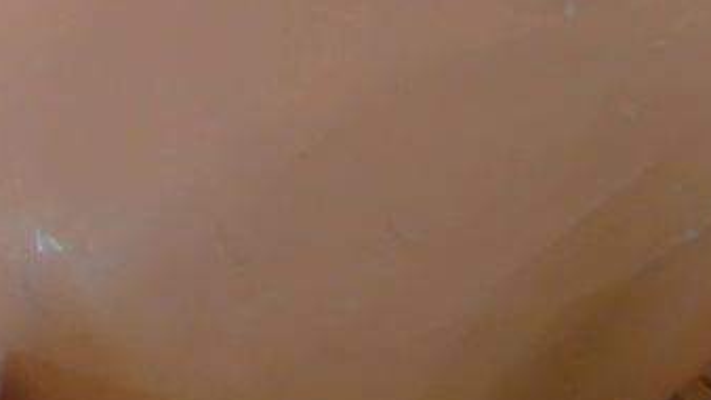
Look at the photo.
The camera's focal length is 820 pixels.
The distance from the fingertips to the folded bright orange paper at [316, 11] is 4 cm.
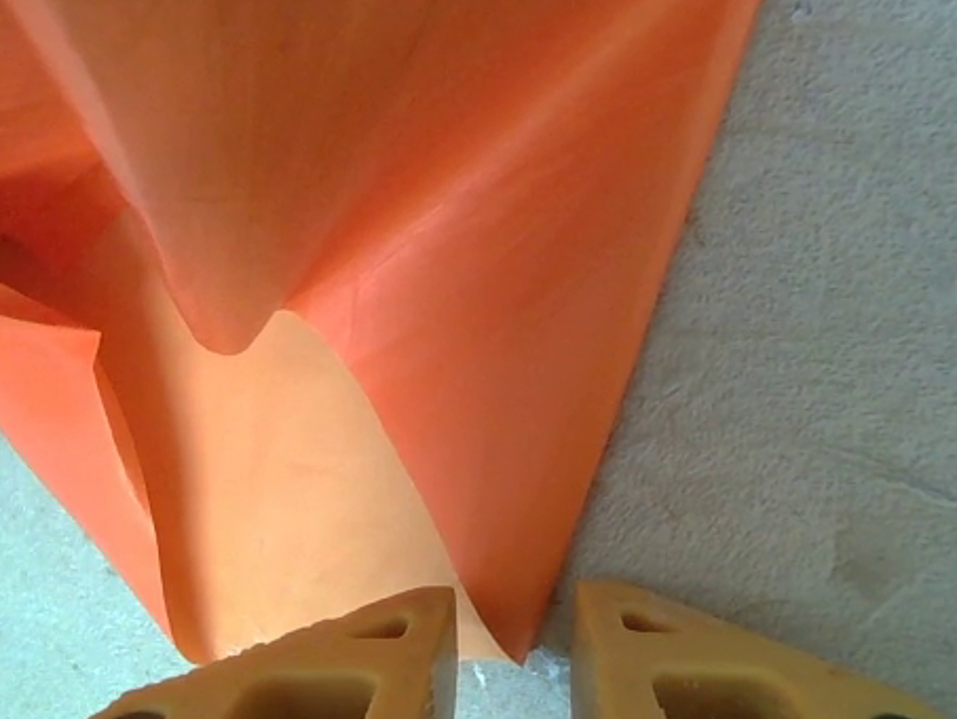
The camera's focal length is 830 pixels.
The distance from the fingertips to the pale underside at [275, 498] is 4 cm.
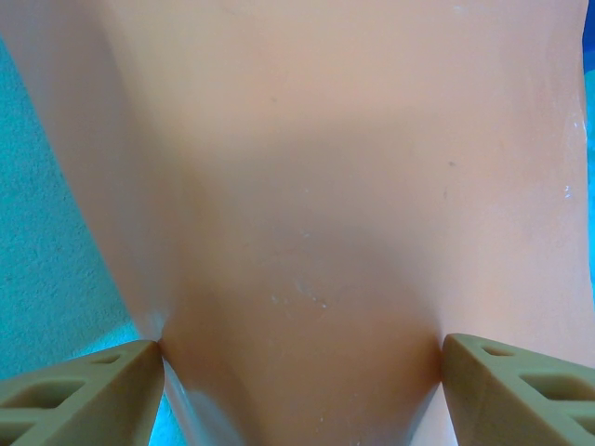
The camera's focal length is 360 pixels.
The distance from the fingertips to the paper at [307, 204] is 4 cm.
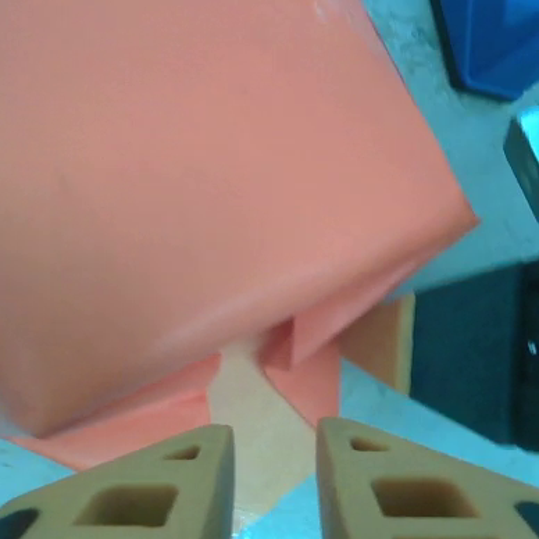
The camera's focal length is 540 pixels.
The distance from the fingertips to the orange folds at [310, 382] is 13 cm.
